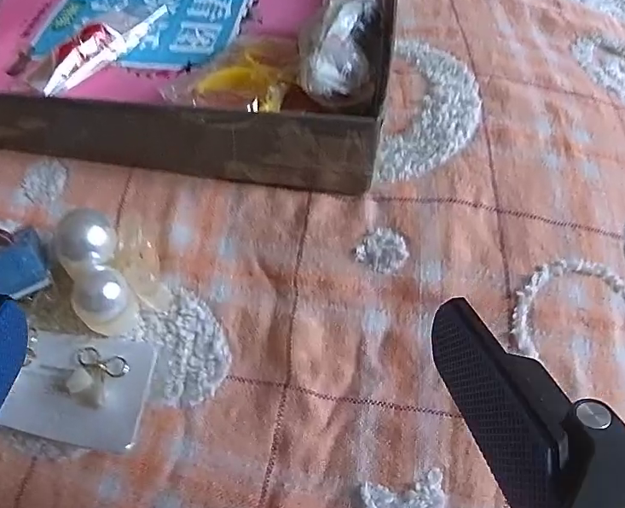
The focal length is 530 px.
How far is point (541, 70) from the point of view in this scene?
243 mm

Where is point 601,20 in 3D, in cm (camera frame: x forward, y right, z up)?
(27.9, 19.5, 13.8)

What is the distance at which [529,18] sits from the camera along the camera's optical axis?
0.895 feet

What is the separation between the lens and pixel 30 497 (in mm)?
146

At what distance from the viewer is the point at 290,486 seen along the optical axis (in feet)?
0.50

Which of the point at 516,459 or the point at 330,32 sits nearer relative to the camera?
the point at 516,459

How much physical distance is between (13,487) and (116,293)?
80 millimetres

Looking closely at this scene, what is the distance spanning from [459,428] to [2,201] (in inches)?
8.12

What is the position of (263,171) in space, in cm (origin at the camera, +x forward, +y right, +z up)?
(20.4, -1.9, 3.3)

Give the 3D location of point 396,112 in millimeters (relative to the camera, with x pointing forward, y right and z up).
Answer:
(232, 39, 63)

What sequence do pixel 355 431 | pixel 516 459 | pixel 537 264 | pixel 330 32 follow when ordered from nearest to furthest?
pixel 516 459 < pixel 355 431 < pixel 537 264 < pixel 330 32

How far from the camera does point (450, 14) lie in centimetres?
27.3

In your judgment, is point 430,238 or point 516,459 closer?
point 516,459

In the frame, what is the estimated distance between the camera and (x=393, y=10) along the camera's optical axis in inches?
8.44

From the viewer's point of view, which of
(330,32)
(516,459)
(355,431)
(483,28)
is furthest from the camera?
(483,28)

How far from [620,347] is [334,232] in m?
0.12

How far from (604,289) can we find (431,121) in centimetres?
10.6

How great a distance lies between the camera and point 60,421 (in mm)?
153

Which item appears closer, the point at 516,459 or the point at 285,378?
the point at 516,459

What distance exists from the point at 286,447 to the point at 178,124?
0.12 metres

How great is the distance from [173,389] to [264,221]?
0.07 m

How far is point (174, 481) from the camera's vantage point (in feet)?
0.51

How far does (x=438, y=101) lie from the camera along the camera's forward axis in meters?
0.23
